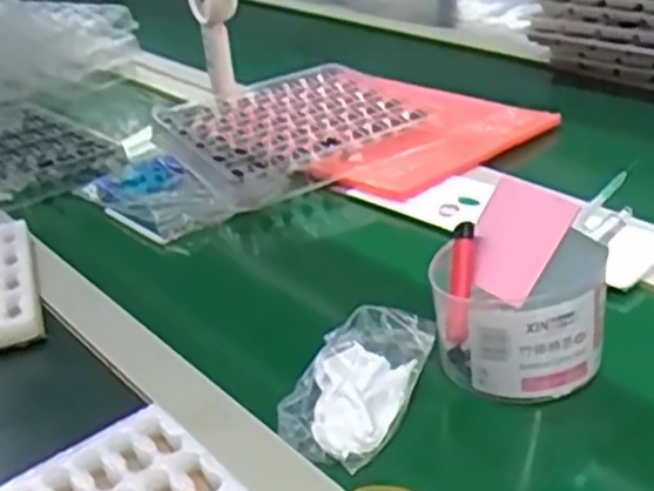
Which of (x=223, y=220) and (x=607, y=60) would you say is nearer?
(x=223, y=220)

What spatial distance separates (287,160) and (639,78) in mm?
453

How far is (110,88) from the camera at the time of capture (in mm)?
1173

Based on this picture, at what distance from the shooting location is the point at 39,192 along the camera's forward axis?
3.035ft

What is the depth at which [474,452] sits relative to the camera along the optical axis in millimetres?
611

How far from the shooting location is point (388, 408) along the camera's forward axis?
54.6 centimetres

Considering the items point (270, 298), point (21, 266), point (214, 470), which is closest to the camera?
point (214, 470)

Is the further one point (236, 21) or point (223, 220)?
point (236, 21)

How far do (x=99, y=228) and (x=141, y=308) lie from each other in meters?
0.22

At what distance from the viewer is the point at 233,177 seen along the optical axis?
836mm

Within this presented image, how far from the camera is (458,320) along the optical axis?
564 millimetres

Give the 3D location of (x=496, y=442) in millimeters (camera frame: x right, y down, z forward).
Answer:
(118, 137, 608)

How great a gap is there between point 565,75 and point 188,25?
53.6 cm

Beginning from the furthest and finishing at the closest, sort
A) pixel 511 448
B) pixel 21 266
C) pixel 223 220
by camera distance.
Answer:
pixel 223 220, pixel 21 266, pixel 511 448

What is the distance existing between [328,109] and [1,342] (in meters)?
0.43

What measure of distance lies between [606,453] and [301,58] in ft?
2.00

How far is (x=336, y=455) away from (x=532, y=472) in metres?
0.18

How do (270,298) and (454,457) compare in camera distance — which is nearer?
(454,457)

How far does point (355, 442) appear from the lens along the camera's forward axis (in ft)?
1.72

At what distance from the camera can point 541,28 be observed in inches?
42.42

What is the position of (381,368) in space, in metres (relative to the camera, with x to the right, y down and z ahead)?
(0.035, 0.079, 0.561)

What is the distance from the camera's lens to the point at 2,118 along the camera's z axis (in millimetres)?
1035

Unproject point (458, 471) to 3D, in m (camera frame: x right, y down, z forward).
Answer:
(0.092, 0.159, 0.614)
